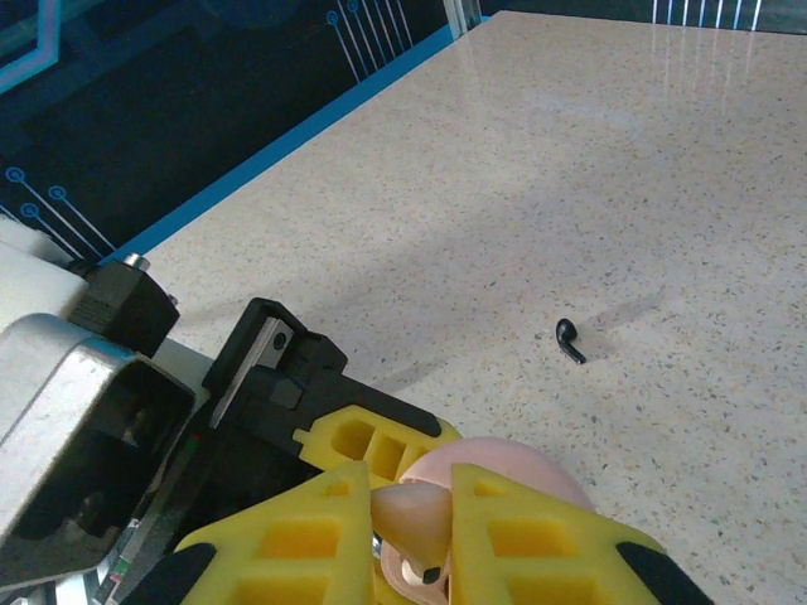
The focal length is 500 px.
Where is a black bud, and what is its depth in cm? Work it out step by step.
Position in the image: (570, 338)
Edge pixels: (561, 319), (575, 362)
Apparent size = √((575 − 561)² + (362 − 319)²) = 45 px
Physical size ≈ 3.0 cm
Depth = focal length × physical size / apparent size = 500 × 3.0 / 45 = 33.3 cm
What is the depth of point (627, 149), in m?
0.45
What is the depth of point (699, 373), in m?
0.29
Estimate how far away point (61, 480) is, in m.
0.08
